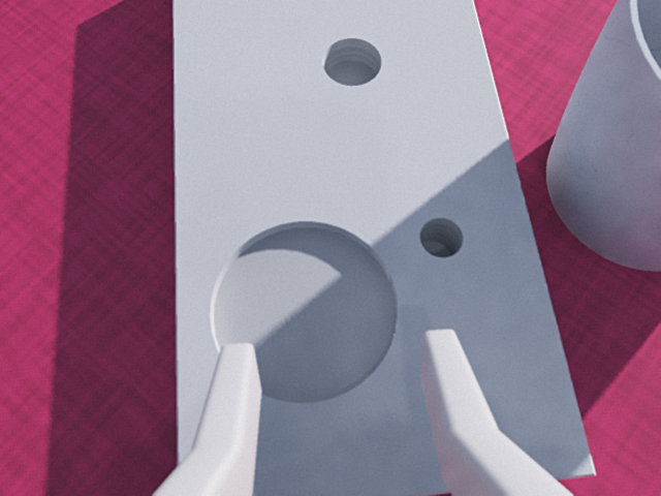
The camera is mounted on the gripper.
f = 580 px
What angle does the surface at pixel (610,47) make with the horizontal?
around 88 degrees
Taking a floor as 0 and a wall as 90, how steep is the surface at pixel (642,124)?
around 87 degrees
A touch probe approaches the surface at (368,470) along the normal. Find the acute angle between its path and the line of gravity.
around 0 degrees
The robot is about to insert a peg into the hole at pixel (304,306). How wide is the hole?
around 43 millimetres
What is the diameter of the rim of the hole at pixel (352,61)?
around 16 millimetres
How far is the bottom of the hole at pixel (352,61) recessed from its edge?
around 9 millimetres
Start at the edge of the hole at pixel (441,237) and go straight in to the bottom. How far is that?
around 15 millimetres
